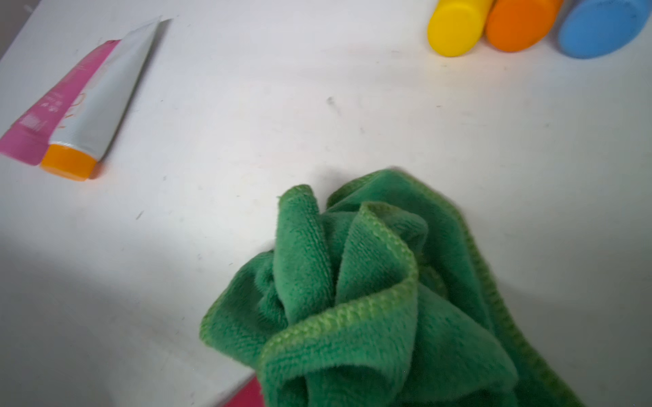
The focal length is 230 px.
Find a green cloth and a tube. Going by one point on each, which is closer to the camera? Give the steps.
Green cloth: pixel (345, 291), depth ~ 6.6 cm
Tube: pixel (82, 136), depth ~ 17.1 cm
Depths: 6.6 < 17.1
Closer: green cloth
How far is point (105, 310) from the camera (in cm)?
14.3
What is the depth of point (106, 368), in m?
0.136
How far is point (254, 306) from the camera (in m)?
0.082
